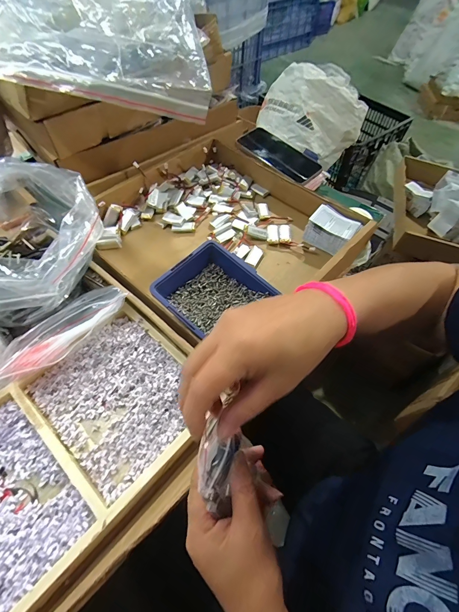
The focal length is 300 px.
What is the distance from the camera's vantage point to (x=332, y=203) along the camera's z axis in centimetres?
50.7

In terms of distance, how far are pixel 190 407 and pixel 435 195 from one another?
83.4 cm

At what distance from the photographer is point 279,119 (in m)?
1.140

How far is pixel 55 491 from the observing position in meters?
0.308

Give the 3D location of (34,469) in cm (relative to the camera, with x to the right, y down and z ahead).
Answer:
(-20.4, 17.1, 31.8)

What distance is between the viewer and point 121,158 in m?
0.539

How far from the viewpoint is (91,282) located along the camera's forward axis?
1.547 feet

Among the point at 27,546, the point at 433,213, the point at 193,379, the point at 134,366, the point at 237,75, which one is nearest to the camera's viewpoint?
the point at 193,379

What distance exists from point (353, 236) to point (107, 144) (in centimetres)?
43.1

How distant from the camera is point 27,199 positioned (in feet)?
1.597

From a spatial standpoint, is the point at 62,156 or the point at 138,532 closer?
the point at 138,532

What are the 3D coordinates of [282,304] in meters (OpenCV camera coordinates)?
(0.037, -0.001, 0.215)

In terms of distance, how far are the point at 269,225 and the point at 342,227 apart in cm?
12.7

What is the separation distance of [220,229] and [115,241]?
17.6 centimetres

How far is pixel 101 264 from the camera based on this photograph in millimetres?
430

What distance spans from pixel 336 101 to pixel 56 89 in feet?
3.541

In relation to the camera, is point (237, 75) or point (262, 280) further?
point (237, 75)

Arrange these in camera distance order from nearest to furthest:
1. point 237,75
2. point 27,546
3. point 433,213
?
point 27,546 < point 433,213 < point 237,75

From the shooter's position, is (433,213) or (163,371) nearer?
(163,371)

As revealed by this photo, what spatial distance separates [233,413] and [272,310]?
75mm

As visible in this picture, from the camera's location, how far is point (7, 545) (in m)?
0.276

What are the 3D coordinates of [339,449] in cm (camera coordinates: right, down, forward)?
(18.2, 23.8, 50.3)

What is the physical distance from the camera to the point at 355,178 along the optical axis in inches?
60.36
